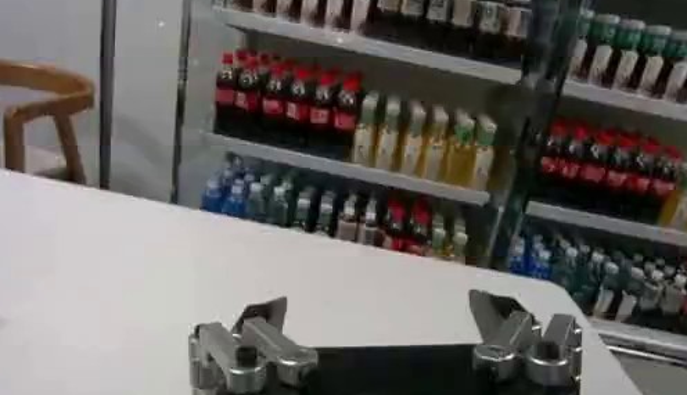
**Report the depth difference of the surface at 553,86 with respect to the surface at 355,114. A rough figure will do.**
-0.2 meters

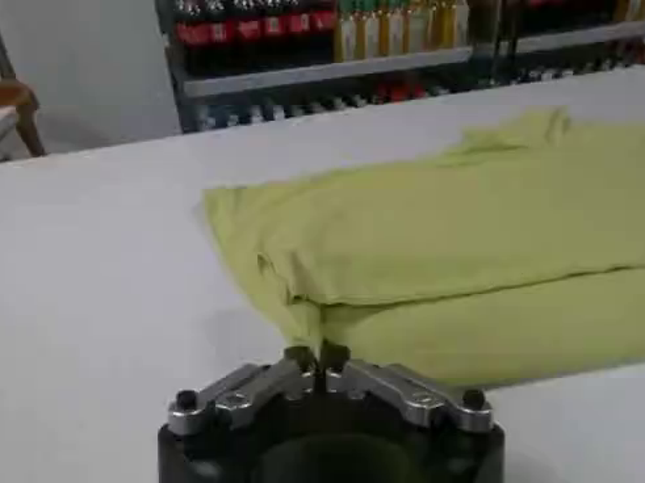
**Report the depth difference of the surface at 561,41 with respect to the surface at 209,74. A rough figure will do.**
0.2 meters

